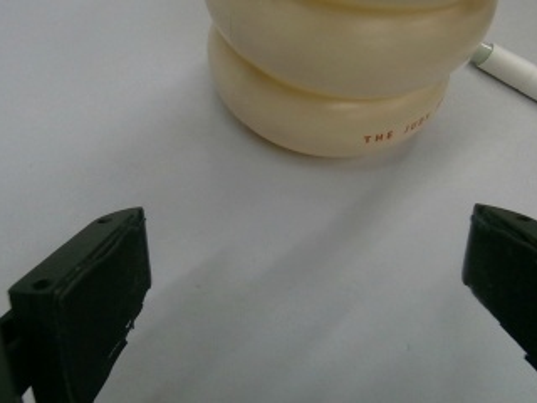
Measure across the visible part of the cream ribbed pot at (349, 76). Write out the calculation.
True size ≈ 8.7 cm
Edges: (212, 78), (448, 78)
Size in the image = 448 − 212 = 236 px
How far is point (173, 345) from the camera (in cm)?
11.6
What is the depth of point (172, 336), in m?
0.117
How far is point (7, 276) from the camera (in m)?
0.122
